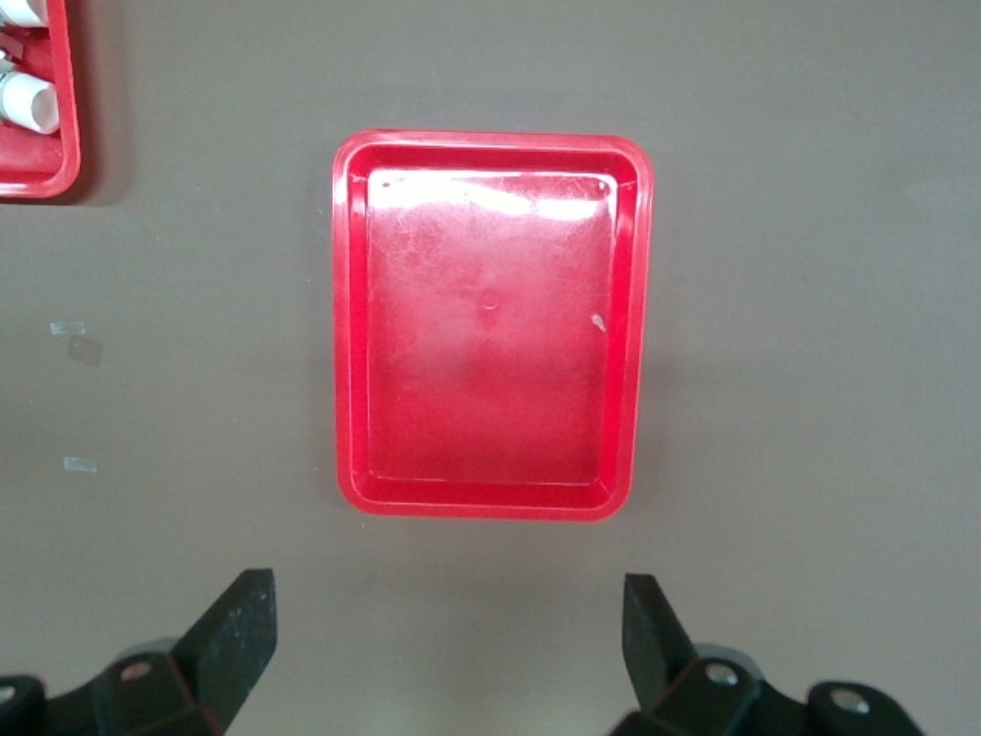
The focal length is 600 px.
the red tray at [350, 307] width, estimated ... 0.263 m
